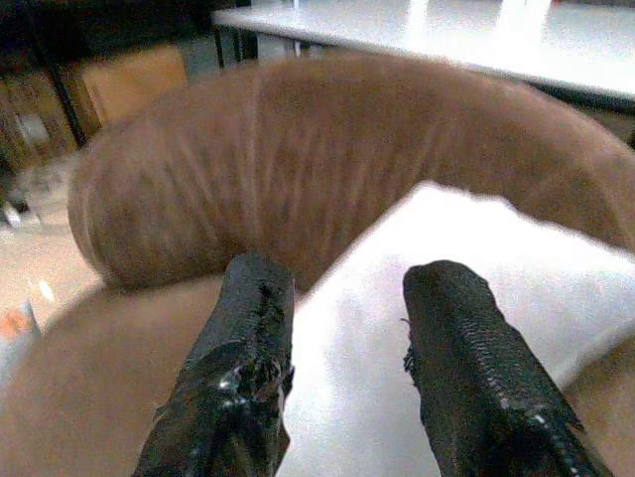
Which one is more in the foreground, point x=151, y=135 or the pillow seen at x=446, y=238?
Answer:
The pillow seen at x=446, y=238.
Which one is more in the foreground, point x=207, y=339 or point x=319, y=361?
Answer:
Point x=207, y=339.
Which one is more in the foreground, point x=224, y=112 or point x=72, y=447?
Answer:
Point x=72, y=447.
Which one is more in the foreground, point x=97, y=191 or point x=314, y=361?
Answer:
Point x=314, y=361.
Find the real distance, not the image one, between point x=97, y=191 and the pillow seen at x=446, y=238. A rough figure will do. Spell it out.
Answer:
Fifty-four centimetres.
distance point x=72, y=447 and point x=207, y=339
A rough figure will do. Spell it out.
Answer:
Fifty-four centimetres.
